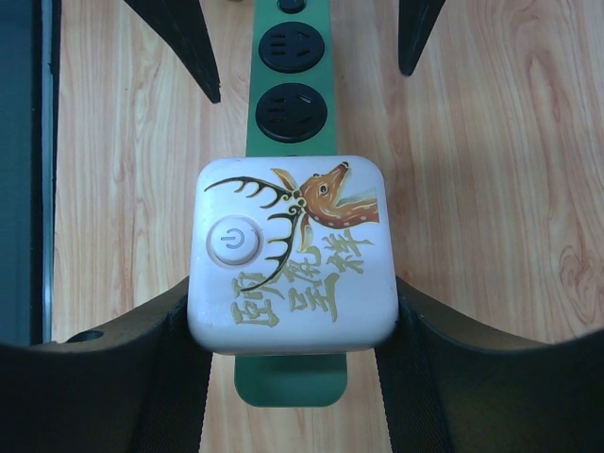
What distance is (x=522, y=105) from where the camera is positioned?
23.4cm

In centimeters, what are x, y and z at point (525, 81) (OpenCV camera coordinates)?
(14.8, -9.3, 23.6)

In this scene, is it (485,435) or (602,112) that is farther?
(602,112)

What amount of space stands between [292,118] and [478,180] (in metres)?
0.13

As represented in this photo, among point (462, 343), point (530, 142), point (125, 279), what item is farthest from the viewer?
point (125, 279)

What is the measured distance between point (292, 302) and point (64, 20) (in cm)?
35.0

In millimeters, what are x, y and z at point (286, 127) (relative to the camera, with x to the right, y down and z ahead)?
(-6, -47, 178)

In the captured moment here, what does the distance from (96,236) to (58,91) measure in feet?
0.43

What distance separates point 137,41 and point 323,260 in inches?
11.23

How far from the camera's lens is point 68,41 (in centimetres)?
30.3

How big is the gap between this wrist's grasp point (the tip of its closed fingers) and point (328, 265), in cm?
5.6

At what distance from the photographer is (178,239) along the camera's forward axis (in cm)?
26.3

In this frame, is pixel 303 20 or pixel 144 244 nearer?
pixel 303 20

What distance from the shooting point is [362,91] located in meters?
0.25

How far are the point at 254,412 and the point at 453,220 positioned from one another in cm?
18.0

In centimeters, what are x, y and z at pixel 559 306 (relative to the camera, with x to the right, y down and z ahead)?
(15.6, 4.9, 21.6)

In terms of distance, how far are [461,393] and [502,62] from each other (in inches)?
9.68

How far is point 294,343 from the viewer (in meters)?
0.09

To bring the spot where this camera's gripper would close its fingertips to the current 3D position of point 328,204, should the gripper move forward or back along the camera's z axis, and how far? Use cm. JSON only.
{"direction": "back", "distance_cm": 4.8}

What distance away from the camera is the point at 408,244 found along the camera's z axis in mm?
236

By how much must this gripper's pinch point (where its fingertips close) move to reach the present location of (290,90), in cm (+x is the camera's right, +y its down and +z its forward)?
(-0.3, -8.9, 3.7)

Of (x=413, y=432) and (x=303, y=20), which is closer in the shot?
(x=413, y=432)

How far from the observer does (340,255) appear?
0.315ft

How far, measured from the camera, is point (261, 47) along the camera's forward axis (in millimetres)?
198

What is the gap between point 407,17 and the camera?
0.15 meters

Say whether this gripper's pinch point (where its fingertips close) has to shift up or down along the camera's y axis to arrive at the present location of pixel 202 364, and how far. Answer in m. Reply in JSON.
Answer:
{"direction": "down", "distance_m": 0.024}

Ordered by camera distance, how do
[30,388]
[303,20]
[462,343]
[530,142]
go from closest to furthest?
[30,388] → [462,343] → [303,20] → [530,142]
